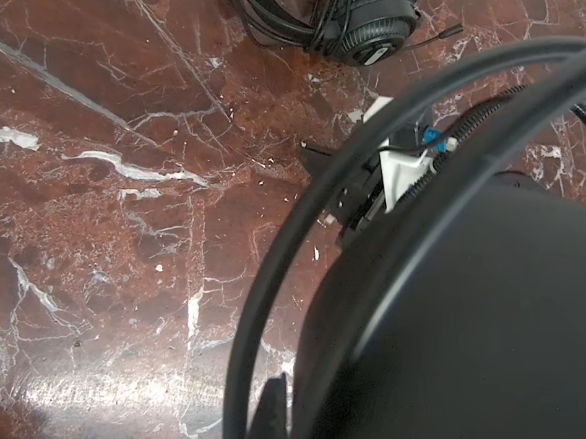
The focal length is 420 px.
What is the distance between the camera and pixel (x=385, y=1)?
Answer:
It's 0.376m away.
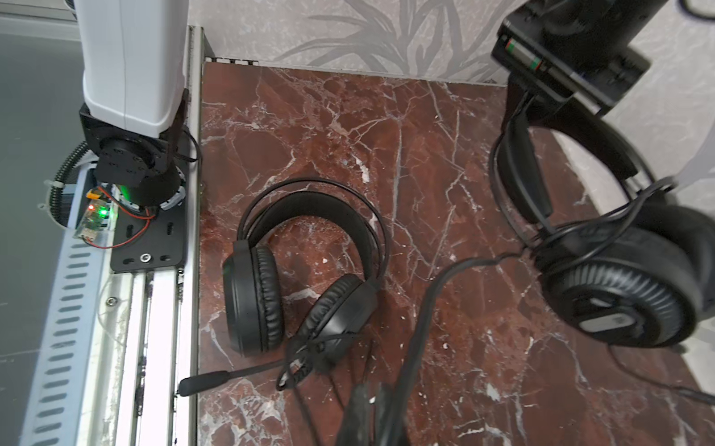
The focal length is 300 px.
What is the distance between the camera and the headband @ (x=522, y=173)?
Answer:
It's 0.250m away.
